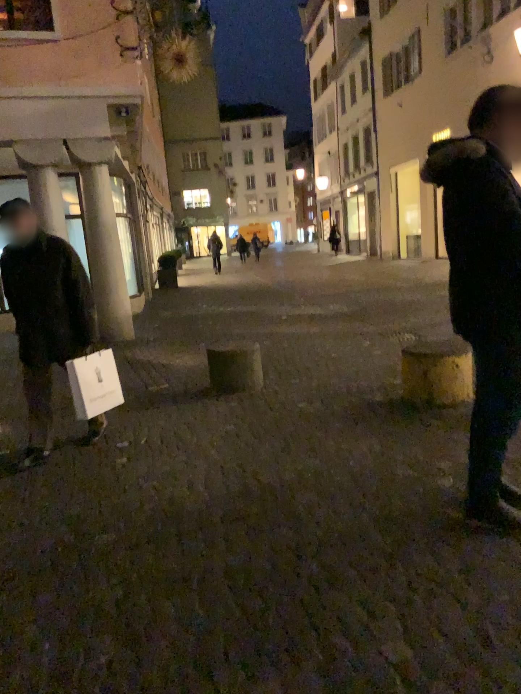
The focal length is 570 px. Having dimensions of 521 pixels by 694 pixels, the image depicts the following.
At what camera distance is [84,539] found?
8.55 ft

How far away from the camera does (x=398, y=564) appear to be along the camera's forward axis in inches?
85.2

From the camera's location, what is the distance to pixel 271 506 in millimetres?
2736

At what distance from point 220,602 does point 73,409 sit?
2.30 metres

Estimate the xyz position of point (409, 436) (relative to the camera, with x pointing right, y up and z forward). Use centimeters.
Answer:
(92, -59, 350)

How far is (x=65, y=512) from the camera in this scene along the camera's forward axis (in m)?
2.93

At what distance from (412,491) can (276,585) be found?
3.16ft

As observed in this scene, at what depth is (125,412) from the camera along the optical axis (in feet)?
15.5

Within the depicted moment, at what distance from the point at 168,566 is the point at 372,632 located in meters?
0.88

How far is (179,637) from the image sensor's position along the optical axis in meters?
1.87

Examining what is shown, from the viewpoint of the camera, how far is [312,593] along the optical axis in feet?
6.65

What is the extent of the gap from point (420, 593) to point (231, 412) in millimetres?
2526

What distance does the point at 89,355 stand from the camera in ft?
13.0

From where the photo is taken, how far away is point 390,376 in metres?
4.82

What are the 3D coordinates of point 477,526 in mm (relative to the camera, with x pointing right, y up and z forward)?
(908, -777, 2385)

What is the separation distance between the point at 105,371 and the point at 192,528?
1.75 metres

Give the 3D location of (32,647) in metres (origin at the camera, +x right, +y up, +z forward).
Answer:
(-0.75, -1.02, 1.89)

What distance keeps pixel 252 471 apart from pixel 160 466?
598 mm
